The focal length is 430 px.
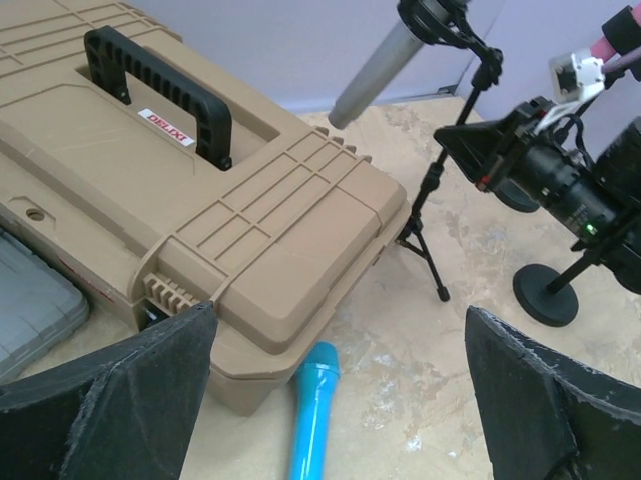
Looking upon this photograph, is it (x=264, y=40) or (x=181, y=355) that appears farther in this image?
(x=264, y=40)

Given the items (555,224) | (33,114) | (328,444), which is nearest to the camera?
(33,114)

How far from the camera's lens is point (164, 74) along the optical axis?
1.122ft

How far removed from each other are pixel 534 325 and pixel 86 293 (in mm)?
585

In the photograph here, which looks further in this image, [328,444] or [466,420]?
[466,420]

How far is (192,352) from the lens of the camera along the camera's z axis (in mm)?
129

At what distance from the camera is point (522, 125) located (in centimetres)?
38.6

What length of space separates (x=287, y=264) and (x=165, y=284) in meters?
0.09

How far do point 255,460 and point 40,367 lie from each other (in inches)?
8.85

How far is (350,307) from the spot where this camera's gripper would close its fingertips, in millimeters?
421

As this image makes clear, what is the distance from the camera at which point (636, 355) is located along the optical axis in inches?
24.37

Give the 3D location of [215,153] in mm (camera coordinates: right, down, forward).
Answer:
(-84, -70, 360)

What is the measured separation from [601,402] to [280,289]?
249 mm

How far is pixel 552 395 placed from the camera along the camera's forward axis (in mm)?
77

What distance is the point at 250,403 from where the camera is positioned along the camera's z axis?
0.42 m

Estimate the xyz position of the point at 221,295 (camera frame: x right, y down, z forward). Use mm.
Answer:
(-65, 37, 296)

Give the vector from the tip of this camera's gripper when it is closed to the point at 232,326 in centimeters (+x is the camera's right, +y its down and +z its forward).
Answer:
(-6.7, 3.5, 15.8)

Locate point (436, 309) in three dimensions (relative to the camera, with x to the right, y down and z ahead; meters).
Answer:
(0.163, 0.098, 0.590)

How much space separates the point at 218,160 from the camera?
1.210 ft

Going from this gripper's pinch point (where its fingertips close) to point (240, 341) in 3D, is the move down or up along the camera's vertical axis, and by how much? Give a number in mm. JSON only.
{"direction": "down", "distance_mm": 45}

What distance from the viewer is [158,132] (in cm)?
36.9

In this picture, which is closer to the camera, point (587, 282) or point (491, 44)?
point (587, 282)

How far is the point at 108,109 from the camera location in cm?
37.4

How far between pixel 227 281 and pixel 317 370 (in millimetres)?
204

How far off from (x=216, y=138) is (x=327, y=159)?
0.331 ft

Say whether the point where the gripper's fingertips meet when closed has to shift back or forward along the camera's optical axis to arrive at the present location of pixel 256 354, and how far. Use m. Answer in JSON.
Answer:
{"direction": "forward", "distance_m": 0.152}

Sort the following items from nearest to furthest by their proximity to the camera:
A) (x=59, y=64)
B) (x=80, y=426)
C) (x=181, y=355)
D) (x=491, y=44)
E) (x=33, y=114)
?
(x=80, y=426)
(x=181, y=355)
(x=33, y=114)
(x=59, y=64)
(x=491, y=44)
